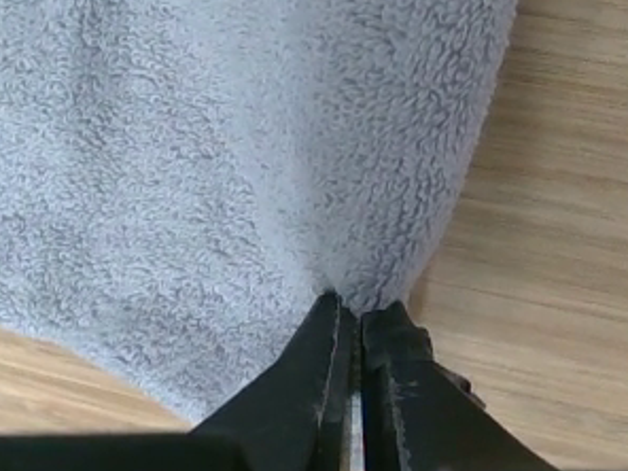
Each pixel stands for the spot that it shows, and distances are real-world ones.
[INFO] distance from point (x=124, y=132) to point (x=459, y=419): 96 millimetres.
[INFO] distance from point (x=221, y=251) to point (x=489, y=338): 57 millimetres.
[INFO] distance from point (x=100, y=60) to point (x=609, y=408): 121 millimetres.
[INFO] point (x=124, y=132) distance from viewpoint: 161 millimetres.
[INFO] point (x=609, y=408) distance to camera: 167 millimetres.
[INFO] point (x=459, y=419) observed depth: 90 millimetres.
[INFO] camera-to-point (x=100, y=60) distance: 155 millimetres.
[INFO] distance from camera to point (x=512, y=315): 164 millimetres.
